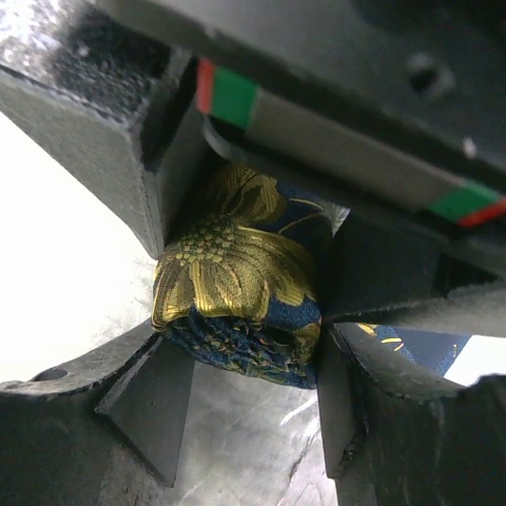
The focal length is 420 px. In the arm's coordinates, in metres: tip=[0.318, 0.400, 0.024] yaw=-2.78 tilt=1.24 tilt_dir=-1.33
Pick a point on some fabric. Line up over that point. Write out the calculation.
Fabric: at (235, 290)
Where the gripper would land: (254, 302)
Gap right in the picture ≈ -0.023 m
Gap up in the picture ≈ -0.013 m (measured in the arm's xy plane; from this camera angle, the point appears above the landing spot)
Picture right, in the arm's axes = (cos(yaw), sin(yaw)) = (cos(-2.78), sin(-2.78)) = (-0.935, -0.354)
Picture up, in the arm's axes = (-sin(yaw), cos(yaw)) = (0.354, -0.935)
Move = gap right · picture right + gap up · picture up = -0.023 · (-0.935, -0.354) + (-0.013) · (0.354, -0.935) = (0.017, 0.020) m
Goal = tip + move = (0.318, 0.400) + (0.017, 0.020) = (0.335, 0.420) m
Distance to move = √(0.017² + 0.020²) = 0.026 m
Lined up already (within 0.02 m)? 0.026 ≥ 0.02, so no
